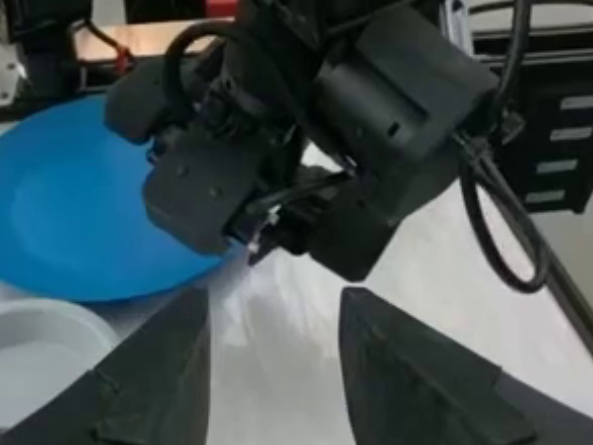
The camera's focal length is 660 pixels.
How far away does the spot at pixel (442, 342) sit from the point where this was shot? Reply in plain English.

Estimated at 8.6 centimeters.

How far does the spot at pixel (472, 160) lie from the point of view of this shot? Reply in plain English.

28.2 centimeters or so.

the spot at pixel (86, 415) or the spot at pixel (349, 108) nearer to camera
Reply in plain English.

The spot at pixel (86, 415) is nearer.

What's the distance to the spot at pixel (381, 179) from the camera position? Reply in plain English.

Looks like 28.1 centimeters.

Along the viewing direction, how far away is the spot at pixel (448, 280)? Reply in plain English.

50.5 centimeters from the camera.

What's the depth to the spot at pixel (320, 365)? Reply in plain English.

It's roughly 43.9 centimeters from the lens.

